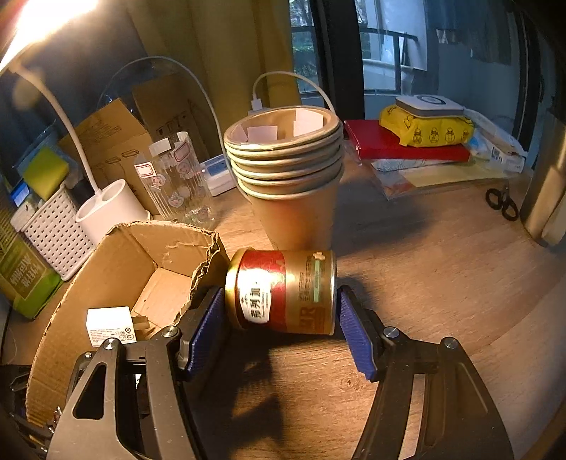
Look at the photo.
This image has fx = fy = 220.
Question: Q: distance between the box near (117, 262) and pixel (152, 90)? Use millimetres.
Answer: Roughly 200 mm.

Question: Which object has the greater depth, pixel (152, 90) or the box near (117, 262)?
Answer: Pixel (152, 90) is further.

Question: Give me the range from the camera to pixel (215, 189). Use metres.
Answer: 0.272 m, roughly.

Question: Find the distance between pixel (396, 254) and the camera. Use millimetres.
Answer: Roughly 172 mm from the viewpoint.

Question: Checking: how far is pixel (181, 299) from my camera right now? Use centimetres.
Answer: Approximately 17.0 cm.

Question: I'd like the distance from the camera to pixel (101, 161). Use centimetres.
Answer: Pixel (101, 161) sits about 21.1 cm away.

